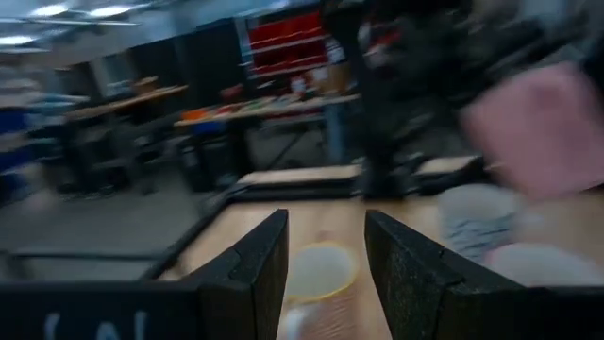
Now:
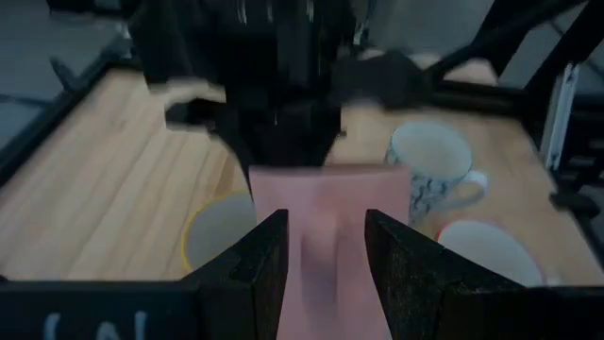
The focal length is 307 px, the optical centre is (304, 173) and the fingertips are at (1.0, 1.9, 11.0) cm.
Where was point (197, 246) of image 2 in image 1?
[298, 287]
